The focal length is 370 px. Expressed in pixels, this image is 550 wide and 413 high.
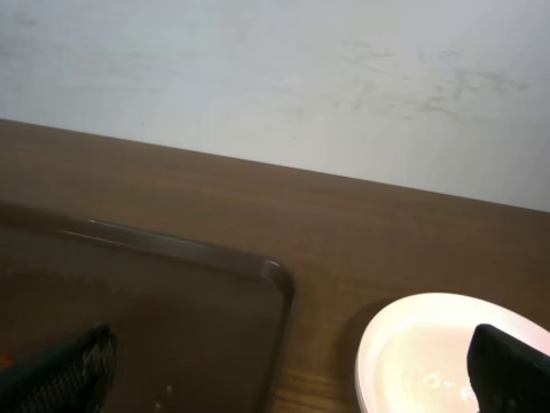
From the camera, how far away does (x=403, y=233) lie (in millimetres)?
472

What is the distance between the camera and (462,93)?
536 mm

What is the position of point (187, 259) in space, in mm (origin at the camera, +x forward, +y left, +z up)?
(386, 89, -55)

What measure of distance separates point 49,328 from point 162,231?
0.512 feet

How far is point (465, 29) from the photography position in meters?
0.498

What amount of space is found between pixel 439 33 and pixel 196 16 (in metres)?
0.353

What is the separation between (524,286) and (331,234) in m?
0.220

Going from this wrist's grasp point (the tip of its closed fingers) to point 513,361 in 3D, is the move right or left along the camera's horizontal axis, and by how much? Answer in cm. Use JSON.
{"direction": "right", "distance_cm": 4.6}

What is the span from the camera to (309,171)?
620 mm

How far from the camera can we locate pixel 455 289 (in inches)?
15.05

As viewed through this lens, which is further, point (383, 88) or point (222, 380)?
point (383, 88)

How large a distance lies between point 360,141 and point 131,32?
0.399m

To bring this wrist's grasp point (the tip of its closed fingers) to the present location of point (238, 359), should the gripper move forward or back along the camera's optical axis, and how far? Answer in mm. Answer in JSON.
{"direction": "forward", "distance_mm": 192}

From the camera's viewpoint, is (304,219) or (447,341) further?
(304,219)

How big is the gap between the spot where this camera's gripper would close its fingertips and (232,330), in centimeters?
23.0

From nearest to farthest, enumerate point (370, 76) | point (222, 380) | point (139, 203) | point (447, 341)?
point (222, 380), point (447, 341), point (139, 203), point (370, 76)

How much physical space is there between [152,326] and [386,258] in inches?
10.09

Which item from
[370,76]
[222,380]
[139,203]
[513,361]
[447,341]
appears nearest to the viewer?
[513,361]

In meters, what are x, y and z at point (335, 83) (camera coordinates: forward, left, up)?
(0.564, -0.092, 0.188)

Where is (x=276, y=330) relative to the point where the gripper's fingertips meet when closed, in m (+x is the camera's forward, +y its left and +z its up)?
(0.219, 0.002, -0.070)

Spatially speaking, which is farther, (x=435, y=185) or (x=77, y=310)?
(x=435, y=185)

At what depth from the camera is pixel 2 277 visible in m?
0.344

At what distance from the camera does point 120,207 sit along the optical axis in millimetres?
467

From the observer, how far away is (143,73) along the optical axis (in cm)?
61.1

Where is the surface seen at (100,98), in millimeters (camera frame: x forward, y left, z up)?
(644, 298, 185)

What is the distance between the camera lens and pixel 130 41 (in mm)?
591
